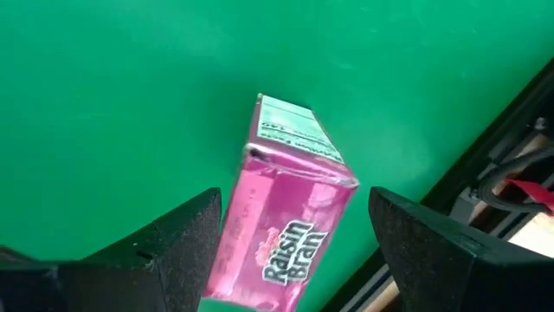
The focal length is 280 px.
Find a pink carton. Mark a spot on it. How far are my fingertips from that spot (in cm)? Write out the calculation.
Where the fingertips would meet: pixel (302, 203), depth ≈ 10.9 cm
Pink carton: pixel (297, 183), depth ≈ 9.8 cm
Ahead = object depth - fingertip depth = 9.8 - 10.9 = -1.1 cm
Right of the fingertips ≈ -0.3 cm
Down from the fingertips ≈ -0.9 cm
Distance = sqrt(ahead^2 + right^2 + down^2) = sqrt((-1.1)^2 + (-0.3)^2 + (-0.9)^2) = 1.5 cm
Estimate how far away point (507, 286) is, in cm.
5.1
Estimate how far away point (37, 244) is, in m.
0.25
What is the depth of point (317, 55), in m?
0.20
